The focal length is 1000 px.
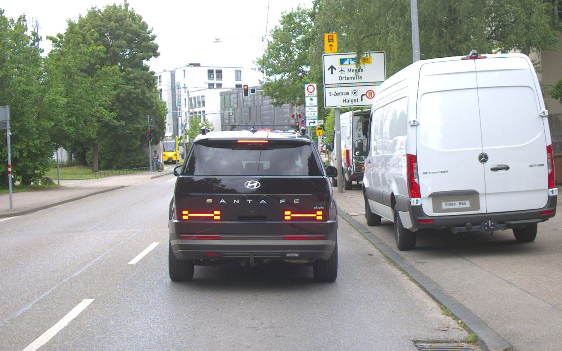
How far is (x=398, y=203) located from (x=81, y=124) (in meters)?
31.6

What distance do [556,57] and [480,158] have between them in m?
22.8

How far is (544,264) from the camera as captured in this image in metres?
12.3

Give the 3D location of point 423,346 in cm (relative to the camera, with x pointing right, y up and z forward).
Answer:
(116, -140, 806)

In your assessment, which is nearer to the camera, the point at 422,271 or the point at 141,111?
the point at 422,271

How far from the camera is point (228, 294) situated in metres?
10.6

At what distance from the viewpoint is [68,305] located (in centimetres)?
975

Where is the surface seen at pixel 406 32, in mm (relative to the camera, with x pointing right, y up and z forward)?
(3613, 3938, 28371)

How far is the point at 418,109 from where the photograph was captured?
508 inches

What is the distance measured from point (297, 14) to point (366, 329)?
6385cm

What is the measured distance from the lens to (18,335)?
8.29 metres

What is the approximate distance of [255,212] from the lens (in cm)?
1030

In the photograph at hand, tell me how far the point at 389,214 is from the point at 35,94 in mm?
27049

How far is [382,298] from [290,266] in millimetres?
1014

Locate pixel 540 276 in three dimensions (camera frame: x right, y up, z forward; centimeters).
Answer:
(293, -116, 1126)

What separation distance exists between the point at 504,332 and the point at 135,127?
61242mm

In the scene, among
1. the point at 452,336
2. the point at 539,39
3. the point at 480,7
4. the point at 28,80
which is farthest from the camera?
the point at 28,80

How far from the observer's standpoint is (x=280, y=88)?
239 feet

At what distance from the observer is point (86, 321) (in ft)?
29.1

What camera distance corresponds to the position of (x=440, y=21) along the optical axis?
28205mm

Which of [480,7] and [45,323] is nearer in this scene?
[45,323]

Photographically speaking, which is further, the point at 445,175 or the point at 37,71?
the point at 37,71

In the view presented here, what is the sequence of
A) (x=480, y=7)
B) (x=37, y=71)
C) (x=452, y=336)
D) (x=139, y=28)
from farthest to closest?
(x=139, y=28)
(x=37, y=71)
(x=480, y=7)
(x=452, y=336)
